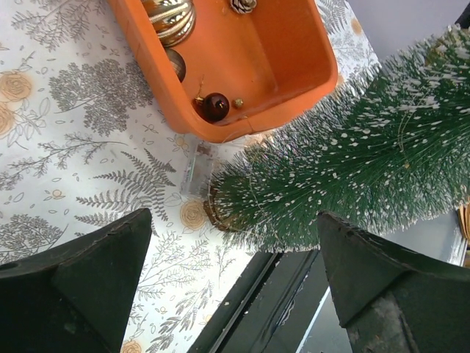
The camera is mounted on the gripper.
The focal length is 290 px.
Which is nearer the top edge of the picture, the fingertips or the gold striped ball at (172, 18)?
The gold striped ball at (172, 18).
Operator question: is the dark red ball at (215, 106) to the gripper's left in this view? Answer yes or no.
Yes.
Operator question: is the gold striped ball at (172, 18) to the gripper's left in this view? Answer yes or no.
Yes.
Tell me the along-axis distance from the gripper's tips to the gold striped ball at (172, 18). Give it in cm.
About 26.4 cm.
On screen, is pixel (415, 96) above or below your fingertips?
Above.
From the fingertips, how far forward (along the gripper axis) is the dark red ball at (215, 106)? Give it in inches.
About 9.3 in.
